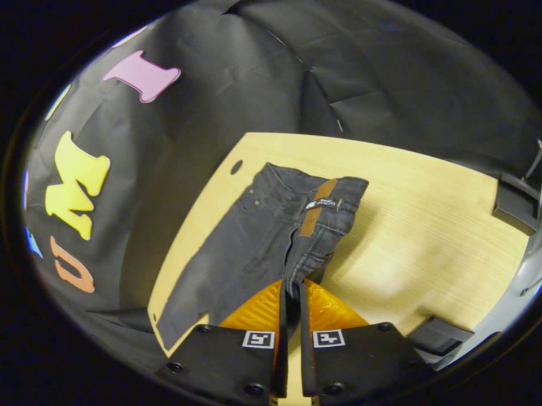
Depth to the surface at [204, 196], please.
20.6 inches.
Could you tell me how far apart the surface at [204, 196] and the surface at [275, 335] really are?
20.3 inches.
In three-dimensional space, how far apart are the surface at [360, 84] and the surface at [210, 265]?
30.0 inches.
